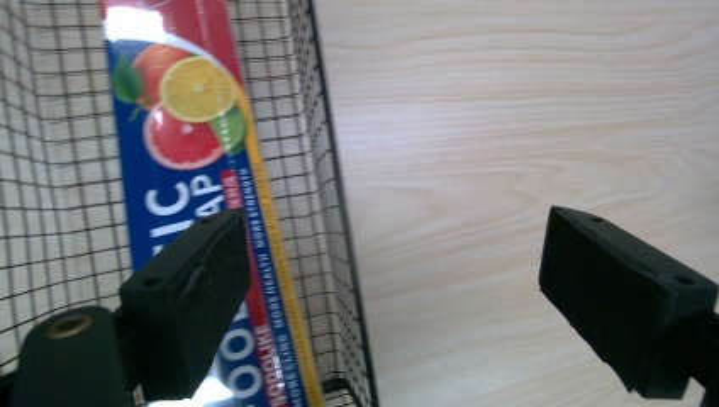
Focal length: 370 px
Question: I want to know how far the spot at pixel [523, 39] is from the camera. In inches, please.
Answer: 11.3 inches

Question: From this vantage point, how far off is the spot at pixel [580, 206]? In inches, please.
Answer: 11.5 inches

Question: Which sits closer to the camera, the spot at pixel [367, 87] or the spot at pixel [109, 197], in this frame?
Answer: the spot at pixel [109, 197]

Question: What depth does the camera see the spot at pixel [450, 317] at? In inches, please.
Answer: 10.2 inches

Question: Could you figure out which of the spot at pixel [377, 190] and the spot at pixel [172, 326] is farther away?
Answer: the spot at pixel [377, 190]

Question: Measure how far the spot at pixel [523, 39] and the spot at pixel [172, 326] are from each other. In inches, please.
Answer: 12.4 inches

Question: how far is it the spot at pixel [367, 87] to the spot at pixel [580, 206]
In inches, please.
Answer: 7.6 inches

